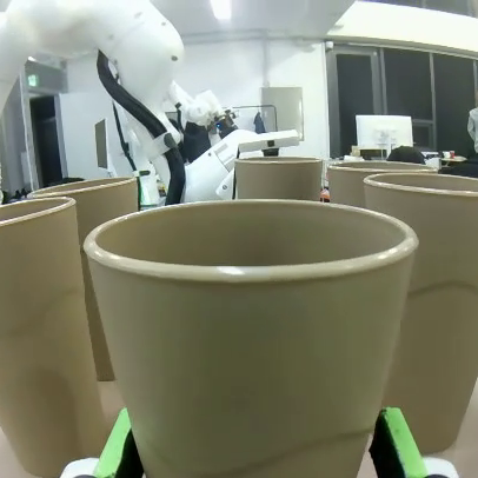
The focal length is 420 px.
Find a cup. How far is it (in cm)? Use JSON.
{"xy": [250, 324], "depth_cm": 6.6}
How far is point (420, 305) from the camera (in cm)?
19.5
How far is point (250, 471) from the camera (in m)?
0.08
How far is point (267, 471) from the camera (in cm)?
8.2
